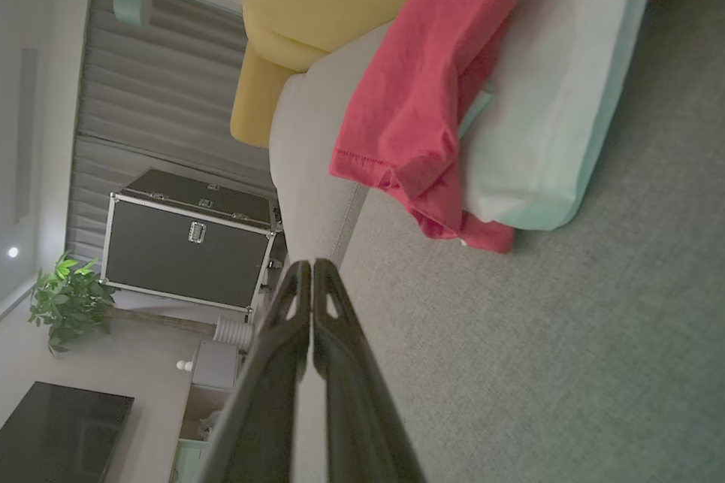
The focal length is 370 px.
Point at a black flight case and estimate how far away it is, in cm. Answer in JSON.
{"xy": [188, 243], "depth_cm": 272.7}
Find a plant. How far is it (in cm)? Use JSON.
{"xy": [68, 298], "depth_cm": 299.0}
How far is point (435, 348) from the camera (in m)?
0.209
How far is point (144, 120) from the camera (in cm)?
341.9
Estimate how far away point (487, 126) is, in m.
0.165
